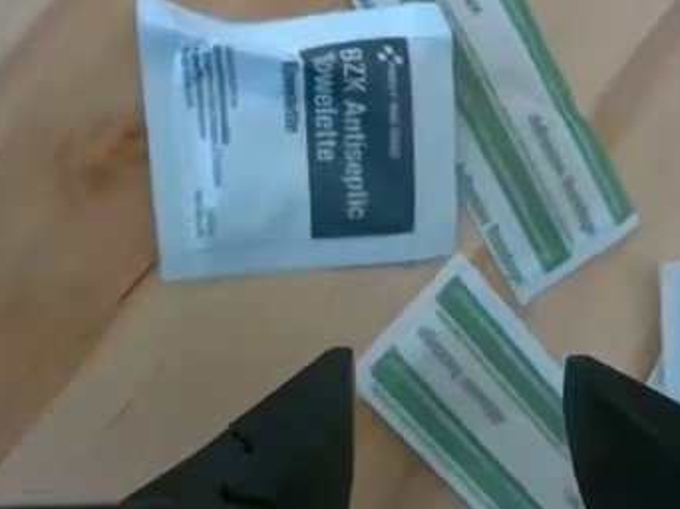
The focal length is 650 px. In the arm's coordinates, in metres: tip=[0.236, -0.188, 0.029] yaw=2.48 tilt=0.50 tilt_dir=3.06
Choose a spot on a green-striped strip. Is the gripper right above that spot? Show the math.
Green-striped strip: pixel (476, 382)
Going straight down, the gripper lands at: (414, 354)
Offset right in the image ≈ 0.014 m
Offset up in the image ≈ -0.007 m
Image right, in the arm's axes = (cos(yaw), sin(yaw)) = (cos(2.48), sin(2.48)) = (-0.789, 0.614)
Image up, in the arm's axes = (-sin(yaw), cos(yaw)) = (-0.614, -0.789)
Move = offset right × image right + offset up × image up = 0.014 × (-0.789, 0.614) + (-0.007) × (-0.614, -0.789) = (-0.007, 0.014) m
New position = tip + move = (0.236, -0.188) + (-0.007, 0.014) = (0.229, -0.174) m
Length of the move = √((-0.007)² + 0.014²) = 0.016 m
Lined up (within 0.02 m)? 0.016 < 0.02, so yes
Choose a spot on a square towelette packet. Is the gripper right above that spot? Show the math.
Square towelette packet: pixel (297, 132)
Going straight down, the gripper lands at: (414, 354)
Offset right in the image ≈ -0.023 m
Offset up in the image ≈ 0.043 m
Image right, in the arm's axes = (cos(yaw), sin(yaw)) = (cos(2.48), sin(2.48)) = (-0.789, 0.614)
Image up, in the arm's axes = (-sin(yaw), cos(yaw)) = (-0.614, -0.789)
Move = offset right × image right + offset up × image up = -0.023 × (-0.789, 0.614) + 0.043 × (-0.614, -0.789) = (-0.008, -0.048) m
New position = tip + move = (0.236, -0.188) + (-0.008, -0.048) = (0.228, -0.236) m
Length of the move = √((-0.008)² + (-0.048)²) = 0.049 m
Lined up (within 0.02 m)? 0.049 ≥ 0.02, so no
